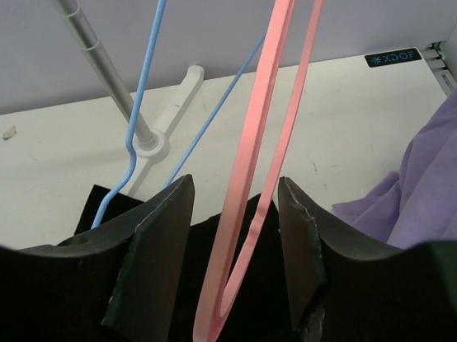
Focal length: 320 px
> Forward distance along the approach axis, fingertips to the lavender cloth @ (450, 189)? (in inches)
2.7 inches more.
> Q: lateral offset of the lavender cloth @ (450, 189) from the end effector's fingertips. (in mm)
About 184 millimeters to the right, I think.
